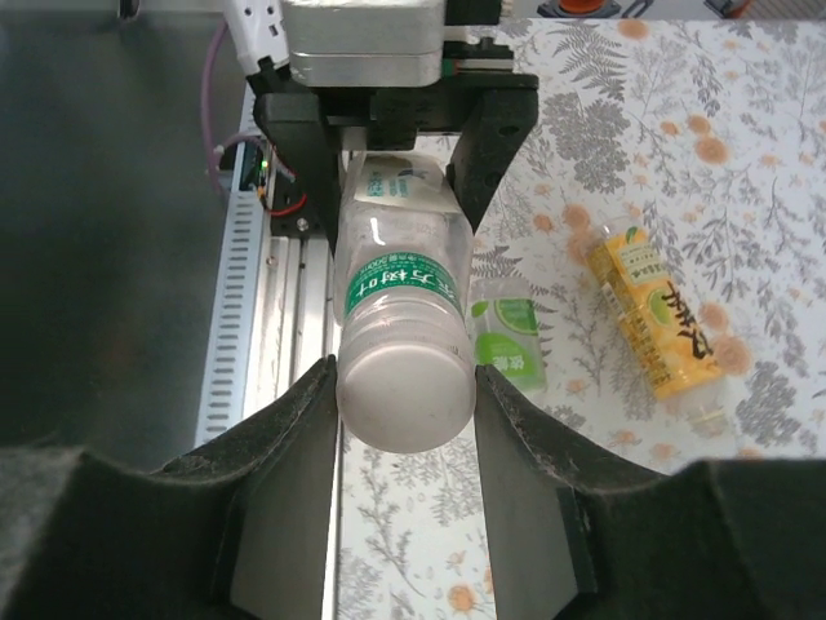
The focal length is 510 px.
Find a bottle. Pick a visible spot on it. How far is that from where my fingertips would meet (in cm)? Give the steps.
Where the fingertips would meet: at (409, 373), depth ≈ 14.9 cm
Bottle: at (664, 335), depth ≈ 44.5 cm
Forward = object depth − fingertip depth = 44.5 − 14.9 = 29.6 cm
Right of the fingertips ≈ 22.1 cm
Down from the fingertips ≈ 0.5 cm
Distance = √(forward² + right² + down²) = √(29.6² + 22.1² + 0.5²) = 36.9 cm
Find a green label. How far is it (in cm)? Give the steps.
Pixel: (394, 270)
Edges: (350, 284), (454, 283)
Apparent size = √((454 − 350)² + (284 − 283)²) = 104 px
Real size ≈ 3.6 cm
Depth = focal length × real size / apparent size = 510 × 3.6 / 104 = 17.7 cm
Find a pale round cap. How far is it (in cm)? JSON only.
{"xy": [405, 394], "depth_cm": 13.5}
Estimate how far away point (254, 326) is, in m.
0.500
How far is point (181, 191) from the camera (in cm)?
56.1
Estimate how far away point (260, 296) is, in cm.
51.3
